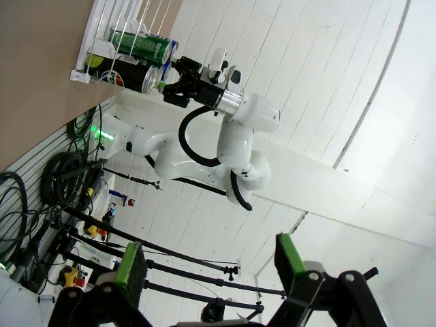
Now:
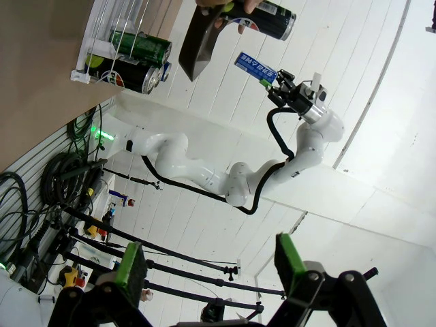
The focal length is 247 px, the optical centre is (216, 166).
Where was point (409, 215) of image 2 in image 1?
[409, 215]
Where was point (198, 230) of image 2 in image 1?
[198, 230]
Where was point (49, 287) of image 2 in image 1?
[49, 287]
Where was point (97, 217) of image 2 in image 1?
[97, 217]
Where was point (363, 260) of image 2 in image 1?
[363, 260]
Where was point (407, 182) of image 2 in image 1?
[407, 182]
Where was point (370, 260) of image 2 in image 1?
[370, 260]
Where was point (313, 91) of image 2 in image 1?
moved
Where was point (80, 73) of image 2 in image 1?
[79, 73]
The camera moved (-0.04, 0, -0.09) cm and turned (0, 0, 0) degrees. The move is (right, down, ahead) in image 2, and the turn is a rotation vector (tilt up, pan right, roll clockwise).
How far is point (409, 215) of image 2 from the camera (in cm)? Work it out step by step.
Same point in image 1: (409, 215)
Lens distortion: too large to triangulate
Estimated depth ≈ 271.2 cm
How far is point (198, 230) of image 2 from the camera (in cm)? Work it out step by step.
Same point in image 1: (198, 230)
Lens distortion: small
Corrected for the turn = (198, 230) rotated by (0, 0, 0) degrees = (198, 230)
Disparity in x = 198 - 198 = 0 px, too small to triangulate
Estimated depth ≈ 273.3 cm
